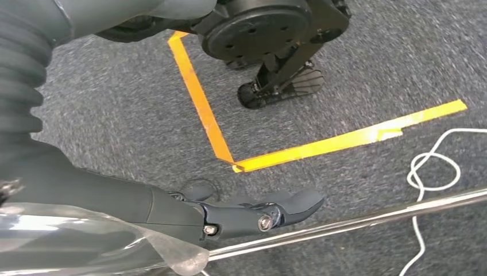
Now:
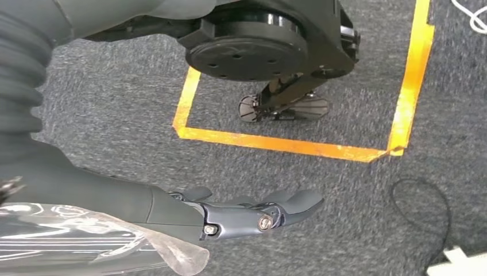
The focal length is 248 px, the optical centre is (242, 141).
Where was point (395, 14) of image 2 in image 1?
out of view
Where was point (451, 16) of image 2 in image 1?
out of view
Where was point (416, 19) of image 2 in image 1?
out of view
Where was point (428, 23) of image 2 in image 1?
out of view
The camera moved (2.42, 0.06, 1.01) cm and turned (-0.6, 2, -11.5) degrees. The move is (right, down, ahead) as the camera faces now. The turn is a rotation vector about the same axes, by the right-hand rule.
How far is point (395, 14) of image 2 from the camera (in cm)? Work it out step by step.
In image 1: out of view, so can't triangulate
Depth by eye ≈ 47.2 cm
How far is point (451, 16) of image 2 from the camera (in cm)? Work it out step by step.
In image 1: out of view, so can't triangulate
Depth by eye ≈ 44.5 cm
